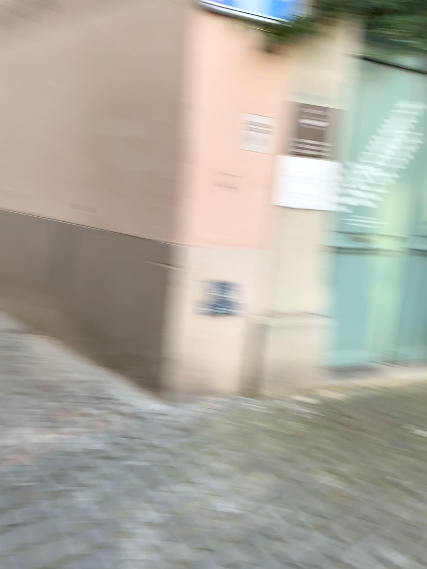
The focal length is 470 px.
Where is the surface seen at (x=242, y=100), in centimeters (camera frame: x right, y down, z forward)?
(16, -96, 254)

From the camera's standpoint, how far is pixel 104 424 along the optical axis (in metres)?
2.40

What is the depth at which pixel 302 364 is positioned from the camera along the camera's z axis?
2.87m

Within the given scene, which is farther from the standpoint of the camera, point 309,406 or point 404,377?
point 404,377

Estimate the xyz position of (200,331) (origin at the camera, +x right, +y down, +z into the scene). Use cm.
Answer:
(-7, 31, 279)

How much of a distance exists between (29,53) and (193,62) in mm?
1177

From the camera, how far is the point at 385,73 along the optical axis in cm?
302

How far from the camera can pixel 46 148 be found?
9.46ft

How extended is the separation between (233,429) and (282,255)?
1.06m

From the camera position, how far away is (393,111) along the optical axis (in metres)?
3.01

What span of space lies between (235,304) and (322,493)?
3.70 ft

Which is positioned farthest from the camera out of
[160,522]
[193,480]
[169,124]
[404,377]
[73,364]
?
[404,377]

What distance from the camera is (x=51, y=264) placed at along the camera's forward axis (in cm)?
293

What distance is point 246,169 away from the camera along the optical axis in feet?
8.58

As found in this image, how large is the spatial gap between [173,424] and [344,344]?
125 centimetres

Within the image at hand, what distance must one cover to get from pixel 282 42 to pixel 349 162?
855 millimetres

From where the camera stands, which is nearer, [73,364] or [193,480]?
[193,480]

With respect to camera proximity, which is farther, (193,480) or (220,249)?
(220,249)

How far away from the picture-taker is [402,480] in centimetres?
213

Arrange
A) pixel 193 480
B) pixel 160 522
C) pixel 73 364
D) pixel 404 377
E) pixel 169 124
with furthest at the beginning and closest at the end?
pixel 404 377
pixel 73 364
pixel 169 124
pixel 193 480
pixel 160 522

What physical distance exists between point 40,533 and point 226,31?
2.42m

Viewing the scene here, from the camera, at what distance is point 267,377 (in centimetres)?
283

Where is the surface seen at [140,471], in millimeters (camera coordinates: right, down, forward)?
(-315, 839, 2051)
